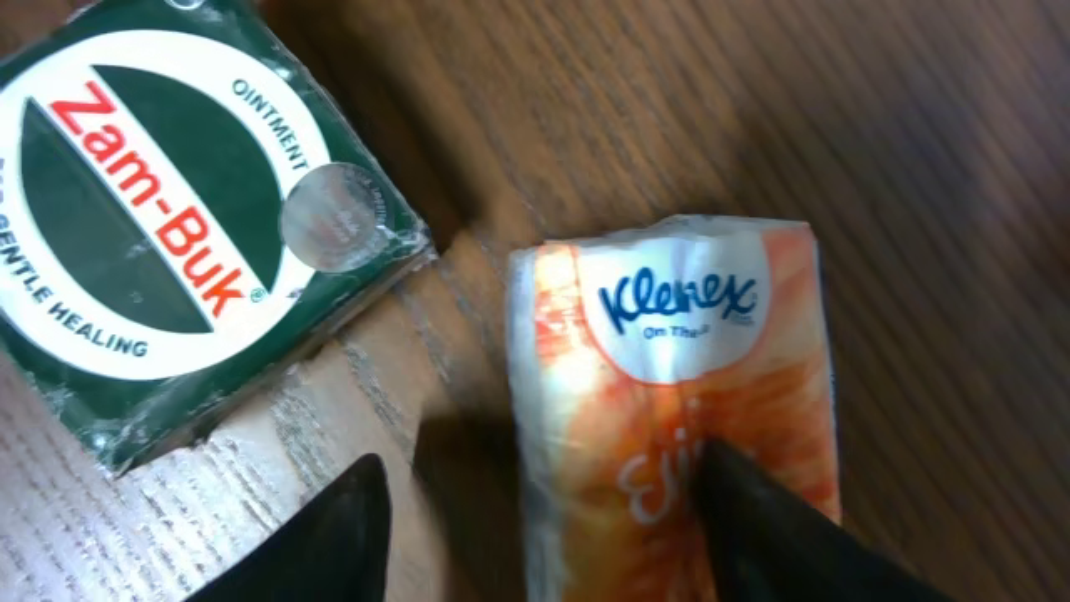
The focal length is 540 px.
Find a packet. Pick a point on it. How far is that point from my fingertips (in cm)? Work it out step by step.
Where the fingertips would meet: at (528, 498), depth ≈ 9.5 cm
Packet: at (671, 340), depth ≈ 8.2 cm
Ahead = object depth - fingertip depth = 8.2 - 9.5 = -1.3 cm
Right of the fingertips ≈ 2.1 cm
Down from the fingertips ≈ -2.9 cm
Total distance = √(ahead² + right² + down²) = √((-1.3)² + 2.1² + (-2.9)²) = 3.8 cm
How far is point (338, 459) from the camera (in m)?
0.107
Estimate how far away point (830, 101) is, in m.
0.119
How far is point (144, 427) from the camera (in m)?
0.083
